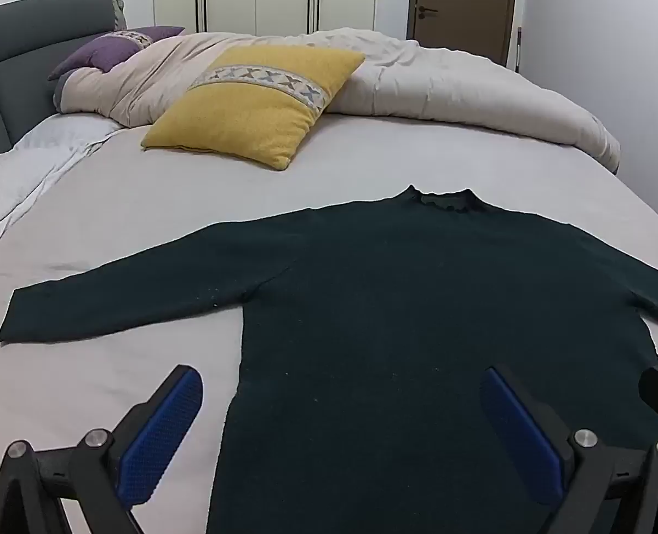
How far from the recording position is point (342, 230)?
0.401 metres

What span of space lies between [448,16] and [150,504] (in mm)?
2946

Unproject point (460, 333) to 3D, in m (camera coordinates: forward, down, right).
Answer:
(0.284, 0.061, 0.119)

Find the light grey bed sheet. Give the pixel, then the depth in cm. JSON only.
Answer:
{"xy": [132, 229], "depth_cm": 42.7}

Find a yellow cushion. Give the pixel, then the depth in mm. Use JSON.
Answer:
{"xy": [252, 103], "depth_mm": 586}

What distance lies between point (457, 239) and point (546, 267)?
0.391ft

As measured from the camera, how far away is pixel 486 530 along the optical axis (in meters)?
0.153

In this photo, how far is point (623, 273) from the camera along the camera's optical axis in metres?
0.328

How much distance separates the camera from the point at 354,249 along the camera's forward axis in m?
0.373

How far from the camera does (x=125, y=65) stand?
76.5cm

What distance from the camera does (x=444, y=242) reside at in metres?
0.383

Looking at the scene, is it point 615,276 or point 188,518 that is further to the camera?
point 615,276

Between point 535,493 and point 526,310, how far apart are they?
11.08 inches

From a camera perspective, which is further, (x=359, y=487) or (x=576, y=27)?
(x=576, y=27)

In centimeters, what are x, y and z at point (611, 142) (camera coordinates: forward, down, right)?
(68.9, -37.7, 84.4)

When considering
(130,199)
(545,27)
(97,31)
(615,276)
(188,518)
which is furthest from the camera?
(545,27)

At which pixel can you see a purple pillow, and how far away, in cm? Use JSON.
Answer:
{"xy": [104, 51], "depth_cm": 73.0}

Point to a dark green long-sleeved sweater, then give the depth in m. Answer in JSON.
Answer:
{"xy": [395, 305], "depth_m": 0.311}

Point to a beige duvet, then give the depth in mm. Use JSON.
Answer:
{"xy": [450, 81], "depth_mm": 727}

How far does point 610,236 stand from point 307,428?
553mm

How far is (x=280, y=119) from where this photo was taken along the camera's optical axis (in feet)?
1.909

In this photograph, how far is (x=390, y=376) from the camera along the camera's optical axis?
0.255 metres
